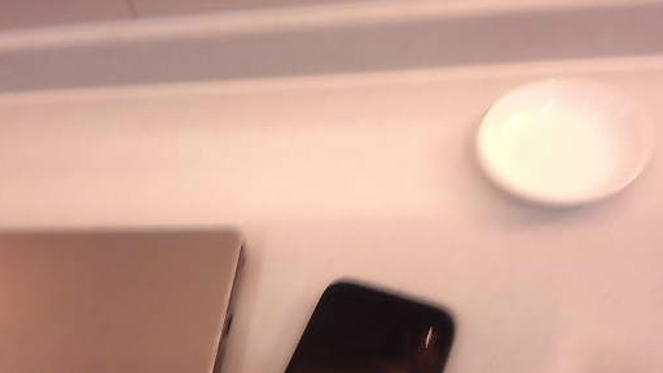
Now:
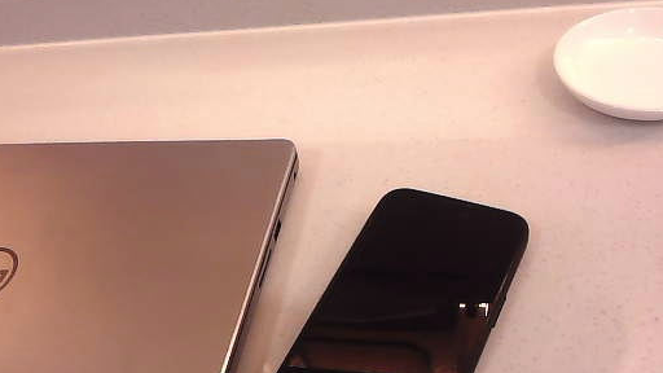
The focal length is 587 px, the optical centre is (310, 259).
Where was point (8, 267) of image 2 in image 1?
out of view
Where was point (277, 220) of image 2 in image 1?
[228, 316]
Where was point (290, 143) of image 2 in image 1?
[237, 232]
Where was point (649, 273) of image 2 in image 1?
[564, 364]
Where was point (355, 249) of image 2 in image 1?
[302, 347]
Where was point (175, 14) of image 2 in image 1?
[112, 73]
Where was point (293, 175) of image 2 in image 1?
[241, 264]
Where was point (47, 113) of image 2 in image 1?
out of view
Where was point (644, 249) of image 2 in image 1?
[560, 338]
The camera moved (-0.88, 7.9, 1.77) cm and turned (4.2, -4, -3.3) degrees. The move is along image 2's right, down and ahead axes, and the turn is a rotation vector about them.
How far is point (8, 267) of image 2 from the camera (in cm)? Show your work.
Match in image 1: out of view, so can't triangulate
Estimated depth ≈ 33.5 cm
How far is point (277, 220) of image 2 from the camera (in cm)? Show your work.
Match in image 1: (228, 316)
Lens distortion: small
Without the rotation = (228, 316) rotated by (-4.2, 4, 3.3) degrees = (264, 356)
Parallax in y = 356 - 220 = 136 px
Pixels from centre = 356 - 259 = 97 px
Depth = (focal length * move down - pixels from centre * move ahead) / parallax = (587 * 7.9 - 97 * 1.77) / 136 = (4637.3 - 171.69) / 136 = 4465.61 / 136 = 32.8 cm
